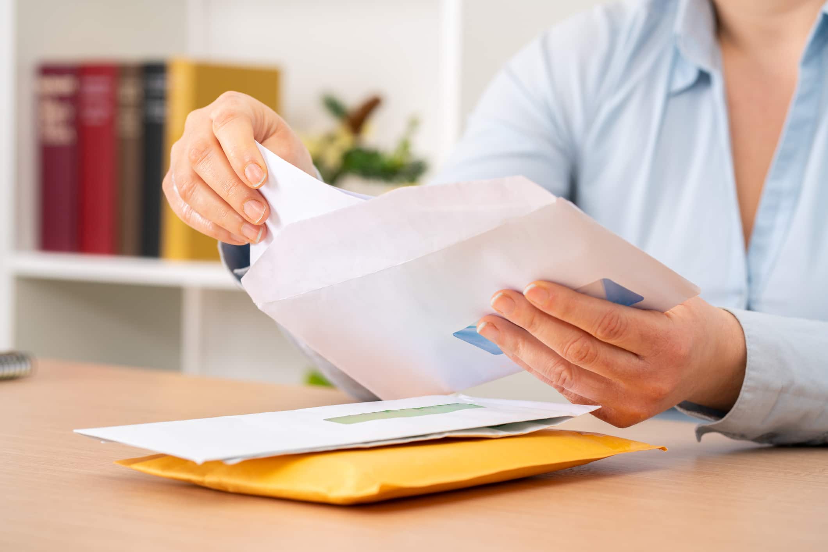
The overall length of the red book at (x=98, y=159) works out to 0.22m.
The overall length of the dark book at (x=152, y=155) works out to 0.22m.
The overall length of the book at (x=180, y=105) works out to 0.23m.
